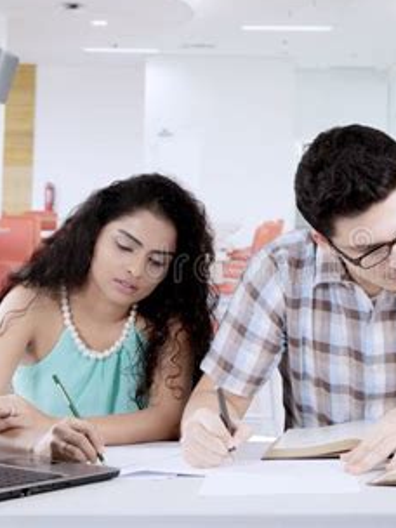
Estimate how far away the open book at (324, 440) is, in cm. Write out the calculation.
Endpoints: (267, 448), (365, 435)
Actual span ≈ 16.0 cm
Apparent span = √((365 − 267)² + (448 − 435)²) = 99 px
Focal length ≈ 1010 px
Distance = focal length × actual span ÷ apparent span = 1010 × 16.0 ÷ 99 = 163.2 cm
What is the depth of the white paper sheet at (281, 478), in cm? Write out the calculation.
Endpoints: (201, 483), (363, 480)
Actual span ≈ 23.0 cm
Apparent span = √((363 − 201)² + (483 − 480)²) = 162 px
Distance = focal length × actual span ÷ apparent span = 1010 × 23.0 ÷ 162 = 143.4 cm
